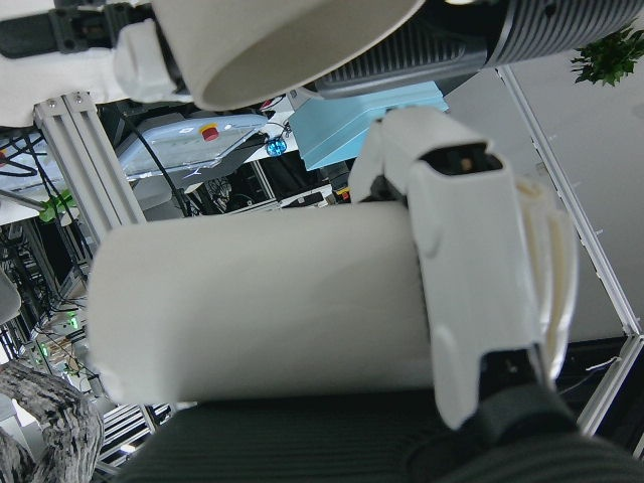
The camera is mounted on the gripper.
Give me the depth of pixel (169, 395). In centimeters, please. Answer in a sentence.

In camera coordinates, pixel (169, 395) has a depth of 12.8 cm.

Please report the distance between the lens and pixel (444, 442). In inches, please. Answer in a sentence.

Pixel (444, 442) is at a depth of 3.9 in.

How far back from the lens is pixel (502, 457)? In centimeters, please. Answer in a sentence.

Pixel (502, 457) appears at a camera distance of 8.1 cm.

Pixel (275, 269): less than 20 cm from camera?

yes

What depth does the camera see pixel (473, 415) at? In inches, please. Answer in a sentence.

Along the camera's viewing axis, pixel (473, 415) is 3.6 in out.

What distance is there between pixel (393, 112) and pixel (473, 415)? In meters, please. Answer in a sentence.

Taking depth into account, pixel (393, 112) and pixel (473, 415) are 0.083 m apart.

